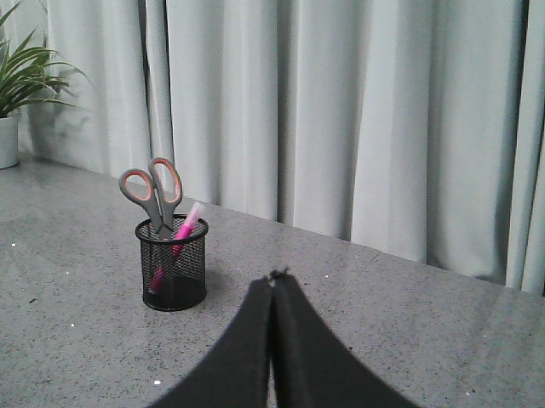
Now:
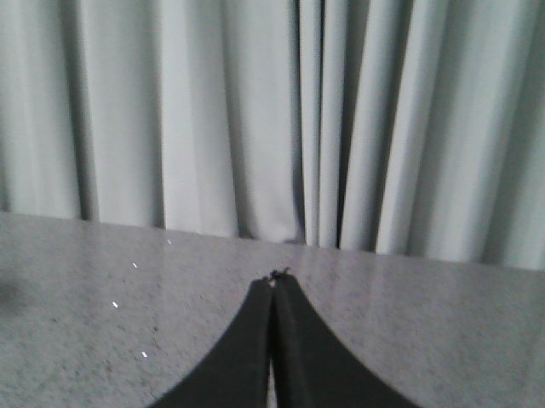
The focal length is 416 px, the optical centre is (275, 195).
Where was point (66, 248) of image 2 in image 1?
[268, 249]
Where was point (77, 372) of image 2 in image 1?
hidden
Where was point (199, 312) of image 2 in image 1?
[390, 339]
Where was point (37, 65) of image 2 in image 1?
[260, 85]
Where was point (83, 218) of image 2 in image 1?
[278, 220]
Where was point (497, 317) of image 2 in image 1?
out of view
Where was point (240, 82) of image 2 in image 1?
[448, 104]
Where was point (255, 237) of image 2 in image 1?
[443, 267]
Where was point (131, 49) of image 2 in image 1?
[342, 71]
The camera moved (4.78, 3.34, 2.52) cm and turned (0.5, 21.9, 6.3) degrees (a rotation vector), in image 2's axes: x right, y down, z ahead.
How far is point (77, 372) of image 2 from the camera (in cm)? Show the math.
In image 1: hidden, so can't triangulate
Depth ~ 38.1 cm
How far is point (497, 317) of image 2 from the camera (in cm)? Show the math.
In image 1: out of view, so can't triangulate
Depth ~ 50.7 cm
